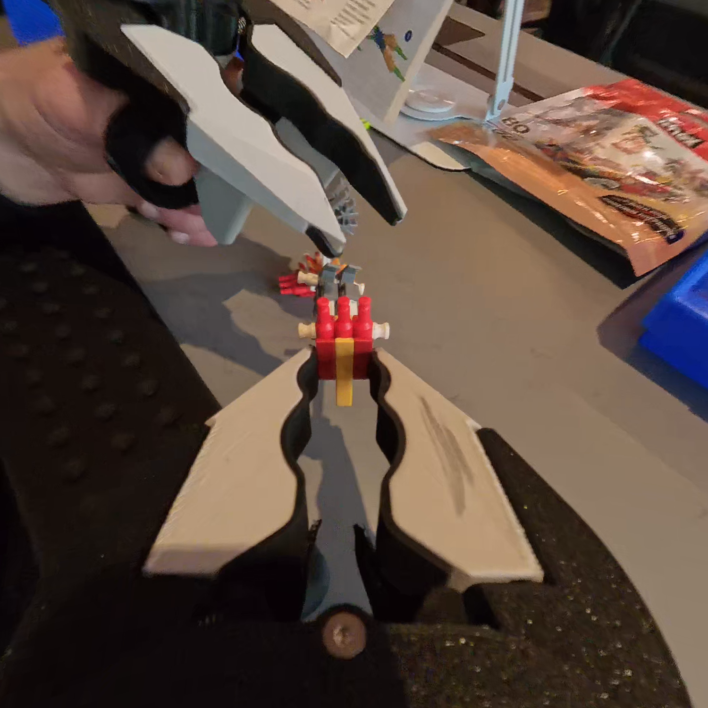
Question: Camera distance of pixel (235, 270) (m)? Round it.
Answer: 0.29 m.

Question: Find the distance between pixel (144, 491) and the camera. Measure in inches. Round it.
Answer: 3 in.

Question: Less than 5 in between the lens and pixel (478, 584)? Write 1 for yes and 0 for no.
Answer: 1

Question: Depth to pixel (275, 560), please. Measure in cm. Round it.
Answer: 6 cm.

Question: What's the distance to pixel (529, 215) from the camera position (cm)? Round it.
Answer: 36 cm.

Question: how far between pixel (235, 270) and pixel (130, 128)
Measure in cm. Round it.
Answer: 14 cm.

